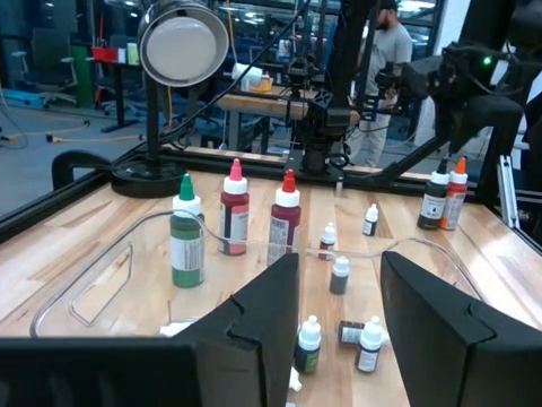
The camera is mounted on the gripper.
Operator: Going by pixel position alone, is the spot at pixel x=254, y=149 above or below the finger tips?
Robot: The spot at pixel x=254, y=149 appears above the finger tips in the image.
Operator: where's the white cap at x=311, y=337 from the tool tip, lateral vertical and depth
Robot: That's 1.0 centimetres to the left, 14.4 centimetres down and 14.5 centimetres forward.
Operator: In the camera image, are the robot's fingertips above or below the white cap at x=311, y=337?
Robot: The robot's fingertips appear above the white cap at x=311, y=337 in the camera image.
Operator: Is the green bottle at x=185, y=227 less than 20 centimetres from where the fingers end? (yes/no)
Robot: No
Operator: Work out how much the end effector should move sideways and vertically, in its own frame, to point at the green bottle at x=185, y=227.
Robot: The alignment correction needed for the green bottle at x=185, y=227 in the tool frame is 13.7 centimetres to the left and 9.0 centimetres down.
